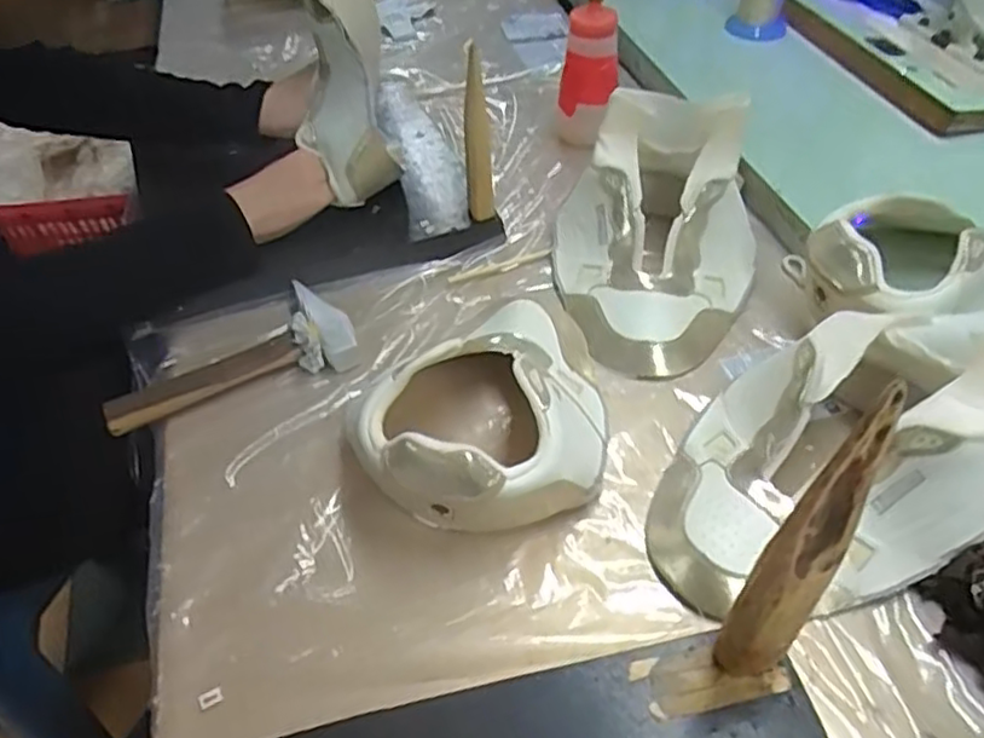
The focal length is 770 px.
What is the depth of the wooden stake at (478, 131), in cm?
64.1
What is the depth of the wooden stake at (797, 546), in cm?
33.0
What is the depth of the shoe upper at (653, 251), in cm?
61.1
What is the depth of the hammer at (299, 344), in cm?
58.6
